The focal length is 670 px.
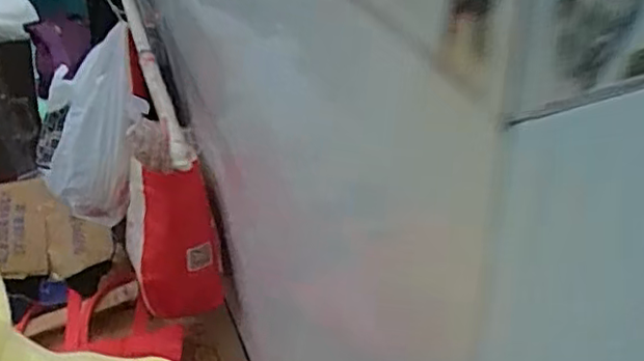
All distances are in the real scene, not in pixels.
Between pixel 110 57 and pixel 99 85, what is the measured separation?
55 mm

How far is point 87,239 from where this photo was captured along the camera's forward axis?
61.61 inches

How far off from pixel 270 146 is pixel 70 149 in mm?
368

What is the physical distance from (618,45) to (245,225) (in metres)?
1.10

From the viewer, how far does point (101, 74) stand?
121.0 cm

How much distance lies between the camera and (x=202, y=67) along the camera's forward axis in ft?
3.95

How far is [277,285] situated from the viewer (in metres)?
1.53

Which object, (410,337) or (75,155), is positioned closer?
(75,155)

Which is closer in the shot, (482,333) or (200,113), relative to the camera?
(200,113)

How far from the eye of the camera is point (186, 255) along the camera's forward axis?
1159mm

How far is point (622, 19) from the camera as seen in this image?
0.24m

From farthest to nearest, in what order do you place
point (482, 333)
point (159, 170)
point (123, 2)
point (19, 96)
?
point (19, 96) → point (482, 333) → point (123, 2) → point (159, 170)

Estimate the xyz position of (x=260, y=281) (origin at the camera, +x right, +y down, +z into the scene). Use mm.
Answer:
(-131, 214, 1415)

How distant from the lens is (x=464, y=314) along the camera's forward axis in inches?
59.80

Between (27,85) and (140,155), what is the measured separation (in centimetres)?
121.7

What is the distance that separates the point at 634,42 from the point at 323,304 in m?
1.36

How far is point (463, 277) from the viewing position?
149.9 centimetres

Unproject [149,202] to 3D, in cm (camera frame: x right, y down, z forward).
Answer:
(-29.8, 3.8, 115.4)

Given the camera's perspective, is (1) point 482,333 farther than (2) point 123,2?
Yes

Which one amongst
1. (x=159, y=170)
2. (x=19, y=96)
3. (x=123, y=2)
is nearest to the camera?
(x=159, y=170)

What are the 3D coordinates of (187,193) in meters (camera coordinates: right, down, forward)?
(-0.227, 0.022, 1.131)

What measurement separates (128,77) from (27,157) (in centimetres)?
134.8

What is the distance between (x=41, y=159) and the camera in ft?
4.13
